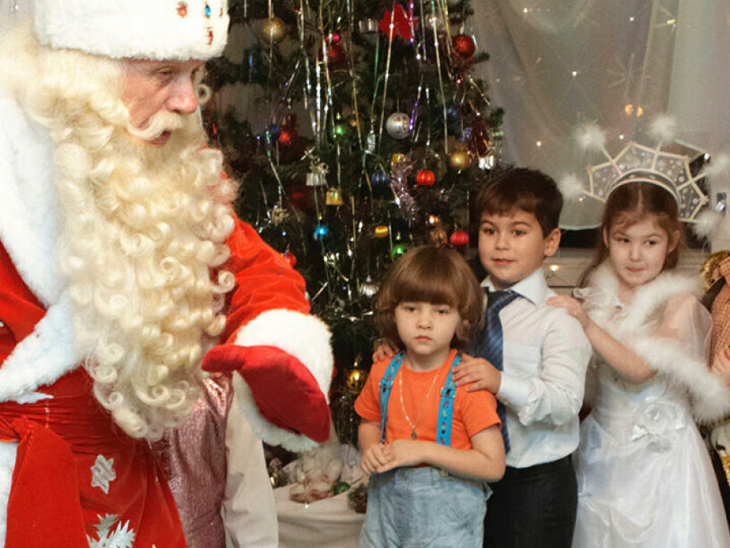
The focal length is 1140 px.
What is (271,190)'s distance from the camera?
412 cm

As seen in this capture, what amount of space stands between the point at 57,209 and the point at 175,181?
0.20m

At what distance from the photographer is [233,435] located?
8.85ft

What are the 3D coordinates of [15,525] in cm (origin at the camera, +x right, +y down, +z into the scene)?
(-52, 38, 176)

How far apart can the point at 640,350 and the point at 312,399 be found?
1724mm

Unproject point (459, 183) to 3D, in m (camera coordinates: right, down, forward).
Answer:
(0.33, -0.31, 3.95)

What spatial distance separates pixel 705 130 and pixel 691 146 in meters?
0.08

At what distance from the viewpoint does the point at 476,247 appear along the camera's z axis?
3.82 m

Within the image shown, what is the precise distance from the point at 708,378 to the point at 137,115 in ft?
6.46

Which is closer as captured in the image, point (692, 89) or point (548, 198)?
point (548, 198)

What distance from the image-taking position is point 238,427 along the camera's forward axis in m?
2.69

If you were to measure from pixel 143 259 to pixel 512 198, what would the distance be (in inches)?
64.1

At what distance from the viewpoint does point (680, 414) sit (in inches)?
130

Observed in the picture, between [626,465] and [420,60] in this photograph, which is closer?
[626,465]

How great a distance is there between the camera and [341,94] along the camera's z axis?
158 inches

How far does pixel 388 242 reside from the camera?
4012 millimetres

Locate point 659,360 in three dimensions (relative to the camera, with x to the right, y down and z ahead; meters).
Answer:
(0.84, 0.25, 3.21)

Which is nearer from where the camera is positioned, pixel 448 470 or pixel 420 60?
pixel 448 470

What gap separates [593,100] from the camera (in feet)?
14.5

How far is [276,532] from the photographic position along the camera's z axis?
2.64 metres

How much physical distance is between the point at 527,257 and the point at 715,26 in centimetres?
146
